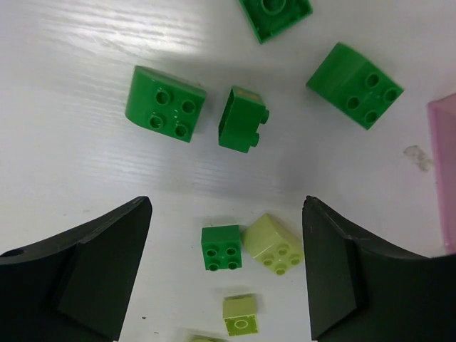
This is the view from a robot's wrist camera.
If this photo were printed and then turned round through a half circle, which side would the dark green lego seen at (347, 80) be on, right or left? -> left
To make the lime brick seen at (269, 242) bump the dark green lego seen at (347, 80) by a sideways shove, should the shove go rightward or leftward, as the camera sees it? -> rightward
